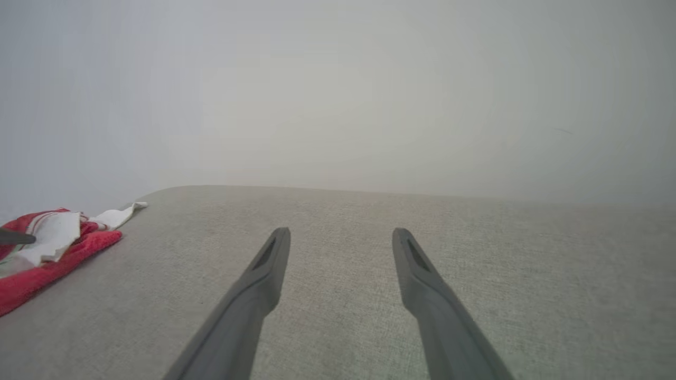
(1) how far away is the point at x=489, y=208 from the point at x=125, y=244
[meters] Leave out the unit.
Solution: 0.420
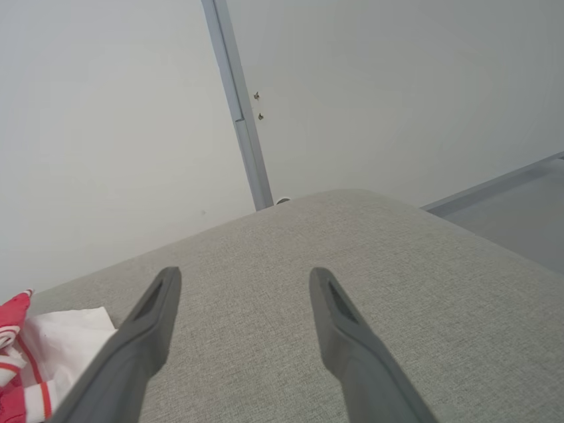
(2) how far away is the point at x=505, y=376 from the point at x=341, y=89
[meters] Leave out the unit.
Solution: 0.539
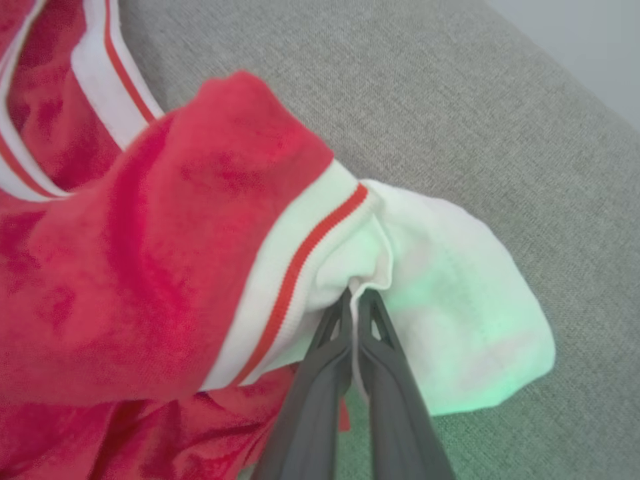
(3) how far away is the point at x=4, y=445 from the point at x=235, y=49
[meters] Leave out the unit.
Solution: 0.168
